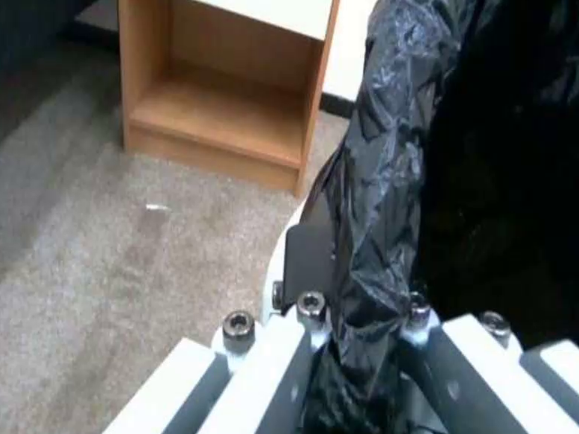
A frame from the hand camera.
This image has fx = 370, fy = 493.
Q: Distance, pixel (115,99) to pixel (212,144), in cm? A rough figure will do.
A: 32 cm
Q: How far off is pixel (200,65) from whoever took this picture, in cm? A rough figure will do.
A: 99 cm
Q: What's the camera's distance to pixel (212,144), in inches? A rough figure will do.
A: 31 in
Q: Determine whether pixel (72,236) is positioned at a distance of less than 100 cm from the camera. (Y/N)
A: Y
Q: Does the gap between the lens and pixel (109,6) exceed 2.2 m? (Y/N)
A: N
